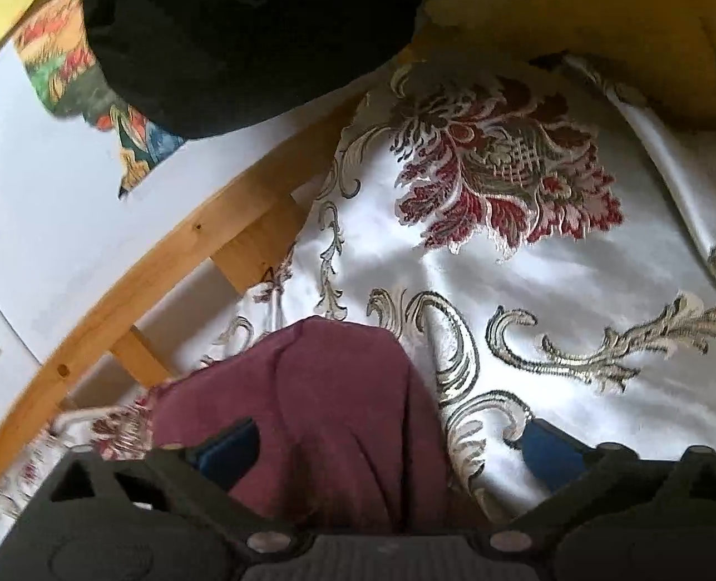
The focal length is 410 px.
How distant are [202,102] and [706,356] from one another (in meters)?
0.297

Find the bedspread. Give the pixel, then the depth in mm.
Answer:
(554, 293), 187 mm

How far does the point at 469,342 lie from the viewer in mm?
194

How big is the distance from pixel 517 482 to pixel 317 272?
0.243 meters

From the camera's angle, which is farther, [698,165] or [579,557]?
[698,165]

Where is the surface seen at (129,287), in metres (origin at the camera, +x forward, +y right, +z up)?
(0.447, -0.278, 0.008)

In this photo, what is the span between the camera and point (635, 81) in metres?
0.217

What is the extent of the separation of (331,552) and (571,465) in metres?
0.063

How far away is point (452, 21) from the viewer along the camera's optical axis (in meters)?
0.411

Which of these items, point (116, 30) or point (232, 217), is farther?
point (232, 217)

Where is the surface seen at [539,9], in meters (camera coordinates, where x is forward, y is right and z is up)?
(0.258, 0.142, 0.238)

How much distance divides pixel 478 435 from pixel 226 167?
0.464 metres

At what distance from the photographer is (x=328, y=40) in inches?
8.31

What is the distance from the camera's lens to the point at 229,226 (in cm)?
45.7

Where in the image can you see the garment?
(331, 398)

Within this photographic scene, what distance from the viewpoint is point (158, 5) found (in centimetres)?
17.5

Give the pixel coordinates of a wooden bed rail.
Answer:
(126, 315)

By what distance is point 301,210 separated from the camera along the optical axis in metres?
0.470

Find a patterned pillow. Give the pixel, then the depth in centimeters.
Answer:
[498, 170], 23.6 centimeters

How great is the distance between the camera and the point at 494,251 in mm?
213

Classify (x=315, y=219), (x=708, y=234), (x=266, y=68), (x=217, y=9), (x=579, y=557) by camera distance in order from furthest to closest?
1. (x=315, y=219)
2. (x=266, y=68)
3. (x=217, y=9)
4. (x=708, y=234)
5. (x=579, y=557)
